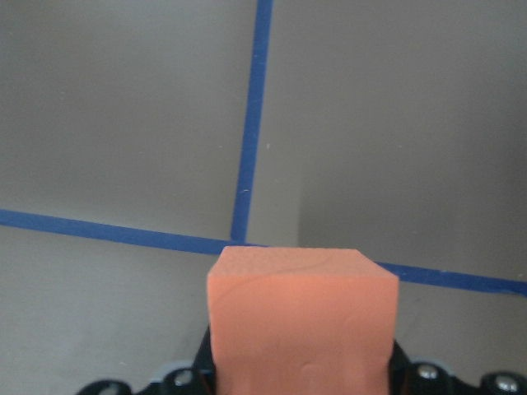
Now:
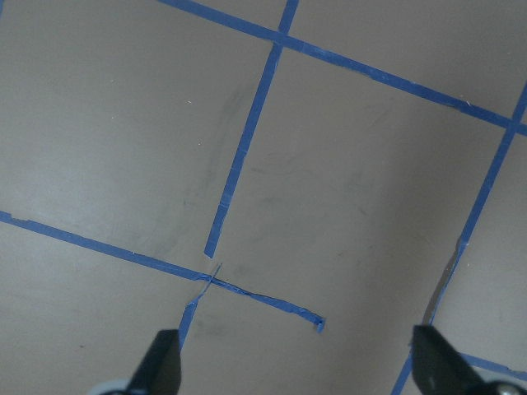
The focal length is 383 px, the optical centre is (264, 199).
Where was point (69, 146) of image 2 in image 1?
out of view
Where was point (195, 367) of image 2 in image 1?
out of view
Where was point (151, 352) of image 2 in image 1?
on the gripper
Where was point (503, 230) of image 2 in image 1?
out of view
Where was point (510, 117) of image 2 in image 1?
out of view
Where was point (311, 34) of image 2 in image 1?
[278, 232]
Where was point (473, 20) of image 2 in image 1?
[504, 166]
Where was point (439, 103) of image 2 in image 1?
[488, 290]
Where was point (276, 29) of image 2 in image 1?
[226, 235]
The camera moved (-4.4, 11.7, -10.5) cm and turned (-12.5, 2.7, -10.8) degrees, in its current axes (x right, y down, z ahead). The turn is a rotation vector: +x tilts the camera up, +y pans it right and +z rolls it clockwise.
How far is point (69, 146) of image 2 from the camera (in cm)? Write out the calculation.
Same point in image 1: out of view, so can't triangulate
Estimated depth ≈ 35.3 cm
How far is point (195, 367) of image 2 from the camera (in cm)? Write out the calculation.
Same point in image 1: out of view, so can't triangulate
Estimated depth ≈ 39.8 cm
